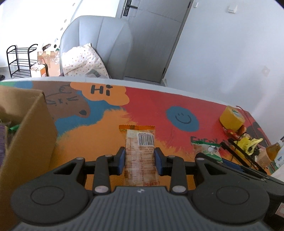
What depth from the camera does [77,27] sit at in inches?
24.48

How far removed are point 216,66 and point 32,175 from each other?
1183mm

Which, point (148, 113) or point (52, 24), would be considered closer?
point (148, 113)

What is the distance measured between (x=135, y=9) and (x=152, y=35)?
0.436 m

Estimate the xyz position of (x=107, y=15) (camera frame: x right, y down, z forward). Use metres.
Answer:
(-0.403, -1.261, 1.211)

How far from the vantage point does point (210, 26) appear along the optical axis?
0.895m

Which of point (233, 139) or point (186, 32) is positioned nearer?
point (233, 139)

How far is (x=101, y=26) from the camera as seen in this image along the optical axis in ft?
2.251

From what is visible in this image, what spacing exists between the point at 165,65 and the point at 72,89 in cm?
175.6

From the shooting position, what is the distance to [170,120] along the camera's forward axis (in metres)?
0.305

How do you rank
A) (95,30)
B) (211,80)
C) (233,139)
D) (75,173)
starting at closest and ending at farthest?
(75,173) < (233,139) < (95,30) < (211,80)

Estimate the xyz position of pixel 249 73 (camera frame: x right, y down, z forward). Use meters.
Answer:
(0.680, -0.285, 0.581)

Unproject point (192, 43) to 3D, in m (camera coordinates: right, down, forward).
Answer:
(0.578, -0.842, 1.220)

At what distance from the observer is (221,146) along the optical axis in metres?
0.275

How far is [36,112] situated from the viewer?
111mm

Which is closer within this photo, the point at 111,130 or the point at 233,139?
the point at 111,130

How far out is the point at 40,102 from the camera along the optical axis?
11.7 centimetres

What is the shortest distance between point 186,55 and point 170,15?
2.040ft

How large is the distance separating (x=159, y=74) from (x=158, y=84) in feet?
0.515

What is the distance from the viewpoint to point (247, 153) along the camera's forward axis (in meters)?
0.277

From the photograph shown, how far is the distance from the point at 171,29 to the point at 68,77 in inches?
64.62

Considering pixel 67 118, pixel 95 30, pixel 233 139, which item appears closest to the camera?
pixel 67 118

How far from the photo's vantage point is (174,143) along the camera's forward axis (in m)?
0.258
